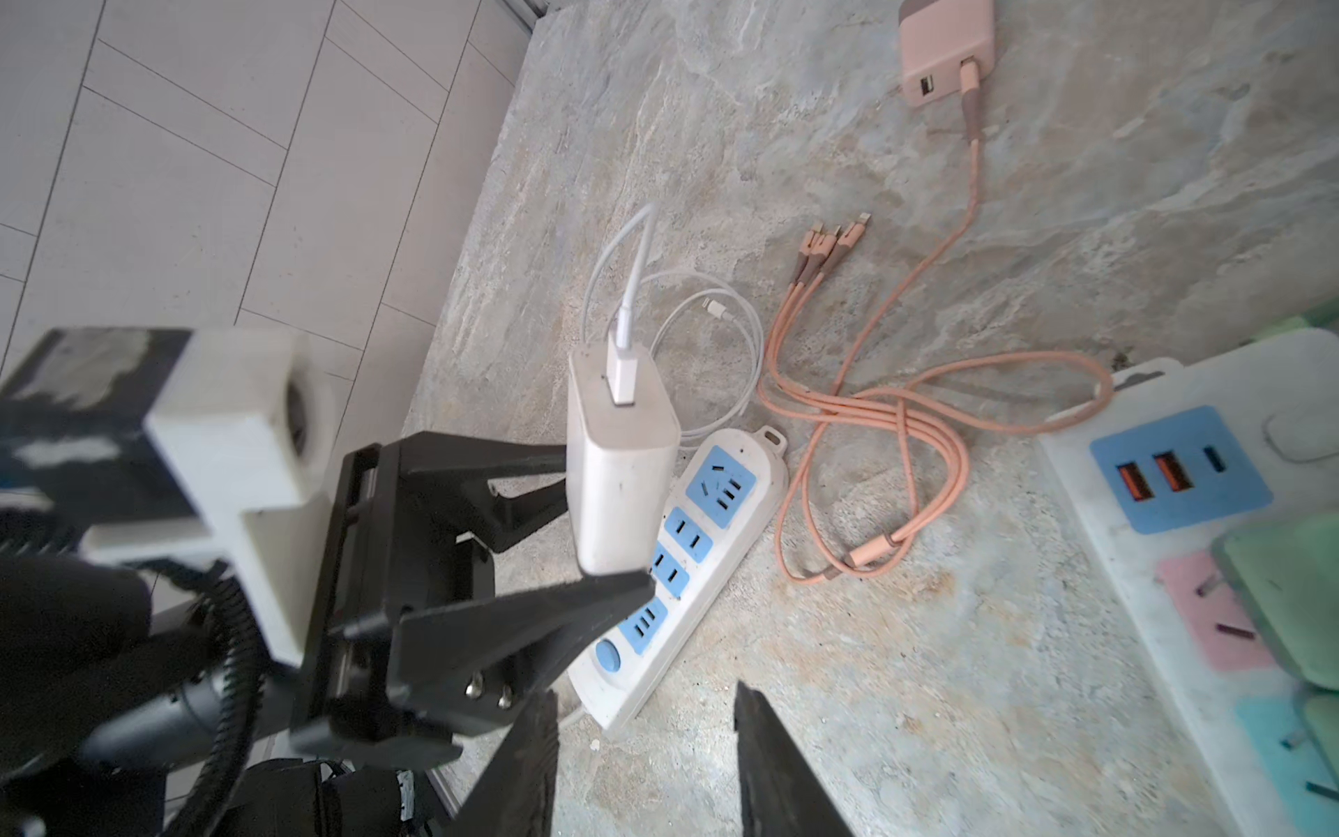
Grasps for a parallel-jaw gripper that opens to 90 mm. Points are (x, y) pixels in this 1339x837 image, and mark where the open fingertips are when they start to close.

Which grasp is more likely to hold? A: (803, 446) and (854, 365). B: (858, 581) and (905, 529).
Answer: A

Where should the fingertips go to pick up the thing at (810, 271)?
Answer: [[856, 374], [861, 446]]

